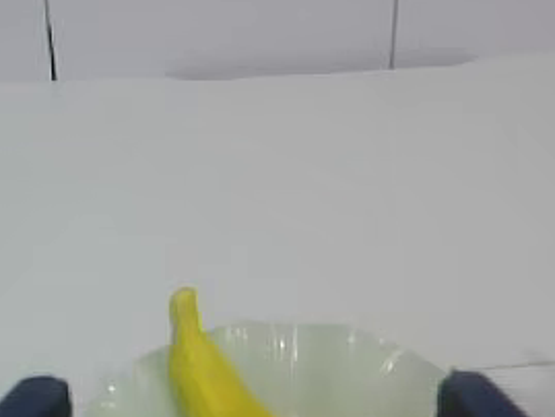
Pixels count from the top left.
In this image, the depth of point x=287, y=401 is roughly 0.609m.
Point x=186, y=246 appears at a camera distance of 0.819m.
Of point x=174, y=370 and point x=265, y=267, the more distant from the viewpoint is point x=265, y=267.
The depth of point x=273, y=184 is 0.924m.
Point x=73, y=81 lies at roughly 1.147m from the camera.
The direct distance between point x=190, y=50 and point x=265, y=267 works out to 0.439m.
